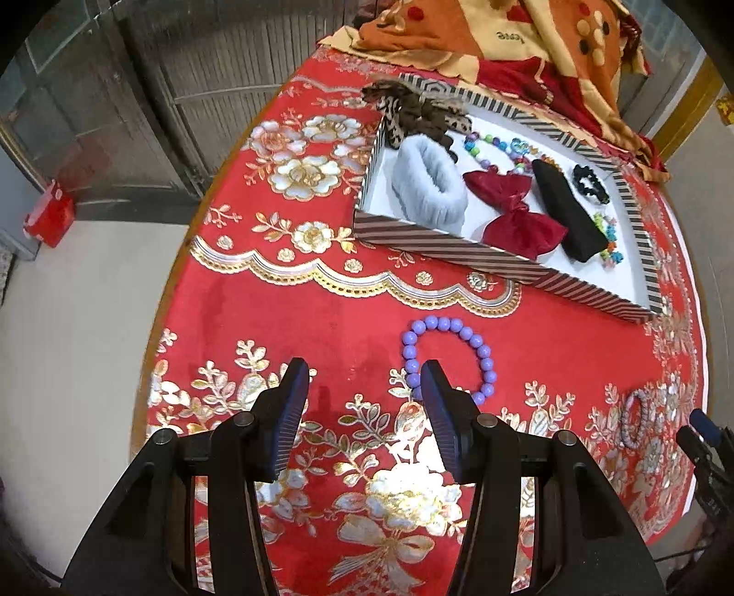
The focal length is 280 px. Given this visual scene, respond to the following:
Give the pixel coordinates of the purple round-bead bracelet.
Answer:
[447, 355]

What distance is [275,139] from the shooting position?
9.25 inches

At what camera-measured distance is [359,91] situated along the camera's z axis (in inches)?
11.22

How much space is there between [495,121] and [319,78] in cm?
23.4

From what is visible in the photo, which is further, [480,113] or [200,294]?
[480,113]

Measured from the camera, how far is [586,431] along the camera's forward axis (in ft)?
0.543

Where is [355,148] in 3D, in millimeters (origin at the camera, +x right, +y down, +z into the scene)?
(-8, -145, 243)

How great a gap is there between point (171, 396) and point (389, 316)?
0.164 meters

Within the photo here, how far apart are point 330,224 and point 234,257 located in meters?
0.077

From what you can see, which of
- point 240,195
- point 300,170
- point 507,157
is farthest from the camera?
point 507,157

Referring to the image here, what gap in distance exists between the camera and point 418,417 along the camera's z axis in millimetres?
169

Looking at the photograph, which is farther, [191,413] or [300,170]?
[300,170]

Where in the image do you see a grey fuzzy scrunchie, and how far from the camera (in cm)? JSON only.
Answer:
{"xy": [429, 184], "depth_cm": 17.0}

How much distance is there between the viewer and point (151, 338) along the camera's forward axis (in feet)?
0.551

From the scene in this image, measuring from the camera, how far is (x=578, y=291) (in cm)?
18.3

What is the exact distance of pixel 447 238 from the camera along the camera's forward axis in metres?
0.174

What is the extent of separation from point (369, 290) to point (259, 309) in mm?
78

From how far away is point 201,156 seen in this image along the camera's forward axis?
3.055 feet

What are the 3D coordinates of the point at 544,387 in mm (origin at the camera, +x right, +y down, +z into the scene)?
(138, 67, 177)

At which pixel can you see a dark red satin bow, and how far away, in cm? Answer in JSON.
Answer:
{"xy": [514, 211], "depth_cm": 20.5}
